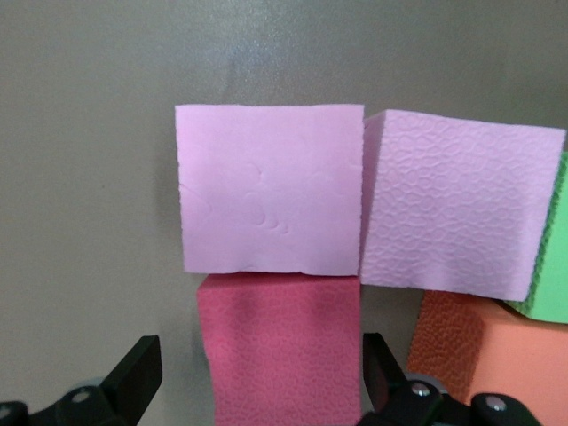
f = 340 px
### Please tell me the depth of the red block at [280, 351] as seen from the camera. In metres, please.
0.129 m or so.

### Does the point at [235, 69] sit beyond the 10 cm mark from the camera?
yes

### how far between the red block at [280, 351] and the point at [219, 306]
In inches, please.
It's about 1.1 in.

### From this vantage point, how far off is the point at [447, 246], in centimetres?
The point at [447, 246] sits about 11.7 cm away.

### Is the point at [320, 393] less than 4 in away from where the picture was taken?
no

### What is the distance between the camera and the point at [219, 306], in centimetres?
Maybe 12.6 cm.

